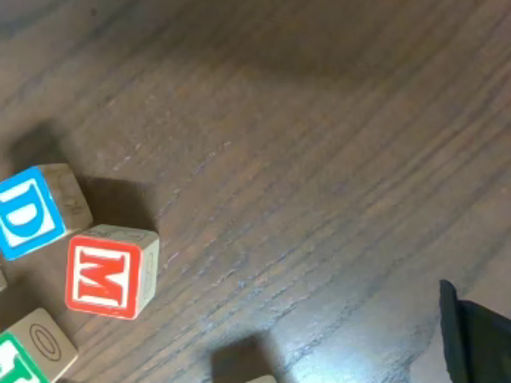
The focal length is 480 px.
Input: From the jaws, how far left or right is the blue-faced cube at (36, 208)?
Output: 6.1 centimetres to the left.
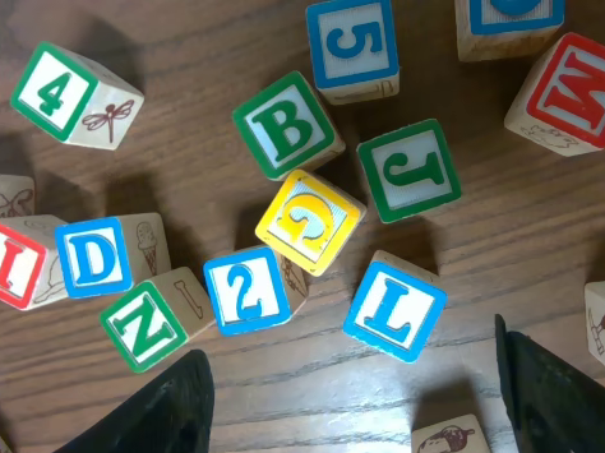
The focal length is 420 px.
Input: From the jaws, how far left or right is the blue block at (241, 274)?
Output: 3.9 centimetres to the left.
